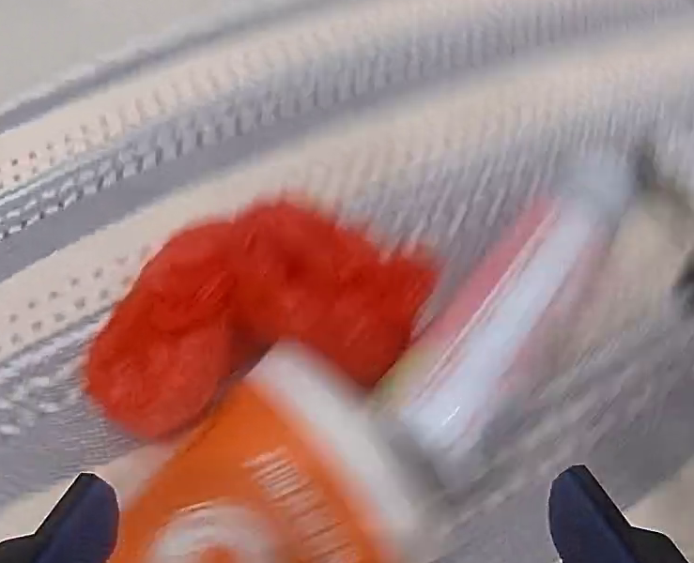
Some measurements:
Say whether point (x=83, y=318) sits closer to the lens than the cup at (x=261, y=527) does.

no

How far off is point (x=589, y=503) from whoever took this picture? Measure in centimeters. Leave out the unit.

9.3

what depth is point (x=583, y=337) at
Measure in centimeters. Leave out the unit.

25.3

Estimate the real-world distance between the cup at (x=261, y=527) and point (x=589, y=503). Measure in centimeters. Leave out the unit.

10.7

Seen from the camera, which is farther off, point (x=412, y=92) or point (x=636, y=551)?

point (x=412, y=92)

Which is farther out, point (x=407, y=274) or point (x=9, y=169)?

point (x=9, y=169)

